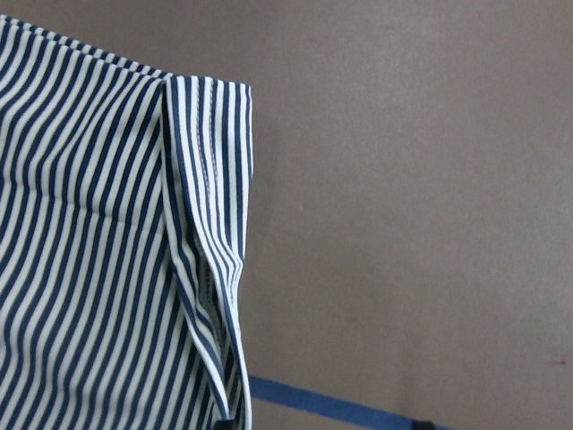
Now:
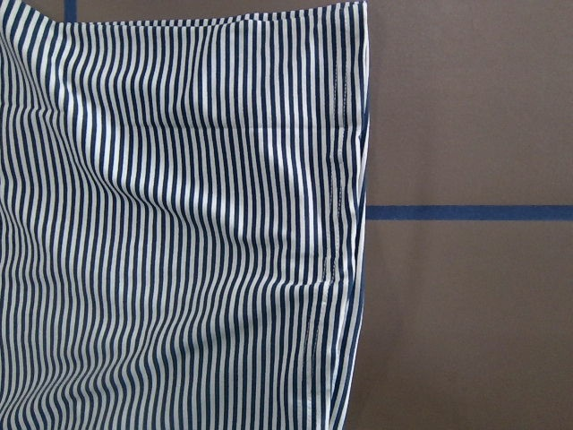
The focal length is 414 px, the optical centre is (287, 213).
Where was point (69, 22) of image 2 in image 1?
out of view
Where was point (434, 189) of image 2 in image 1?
[364, 381]
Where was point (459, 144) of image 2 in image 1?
[407, 331]
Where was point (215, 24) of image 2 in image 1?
[145, 75]
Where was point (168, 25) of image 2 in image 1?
[79, 51]
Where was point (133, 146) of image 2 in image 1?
out of view
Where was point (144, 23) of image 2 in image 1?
[45, 35]
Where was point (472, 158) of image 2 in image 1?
[418, 352]
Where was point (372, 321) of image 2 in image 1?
out of view
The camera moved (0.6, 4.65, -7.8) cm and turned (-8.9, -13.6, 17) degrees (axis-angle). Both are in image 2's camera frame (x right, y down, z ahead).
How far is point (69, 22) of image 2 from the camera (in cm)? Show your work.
Match in image 1: out of view, so can't triangulate
Depth by eye ≈ 30.0 cm
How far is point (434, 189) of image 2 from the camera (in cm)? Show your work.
Match in image 1: (364, 381)
Lens distortion: small
Corrected for the turn = (364, 381) rotated by (8.9, 13.6, -17) degrees = (505, 277)
Shift in y = 277 - 189 = 88 px
Pixels from centre = 277 - 213 = 64 px
Depth = (focal length × move down - pixels from centre × move ahead) / shift = (414 × 4.65 - 64 × (-7.8)) / 88 = (1925.1 - (-499.2)) / 88 = 2424.3 / 88 = 27.5 cm
